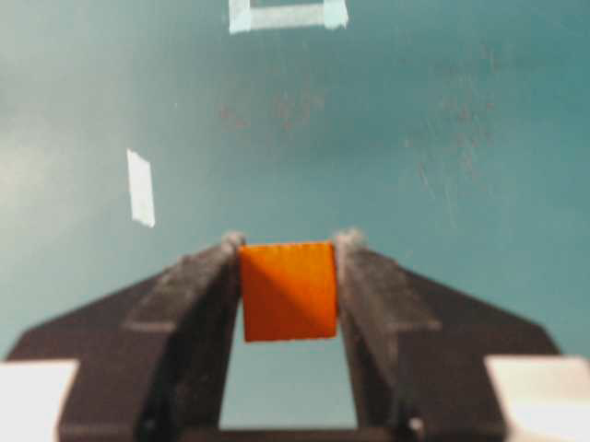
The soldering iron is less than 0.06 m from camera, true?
Soldering iron not visible
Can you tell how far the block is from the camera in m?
Roughly 0.151 m
